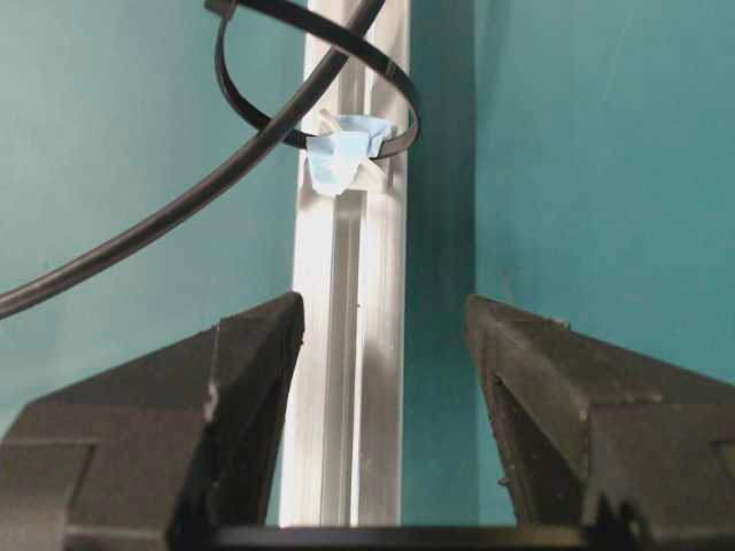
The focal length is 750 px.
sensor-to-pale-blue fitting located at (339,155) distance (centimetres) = 19.1
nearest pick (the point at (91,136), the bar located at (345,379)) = bar located at (345,379)
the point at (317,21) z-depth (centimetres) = 13.9
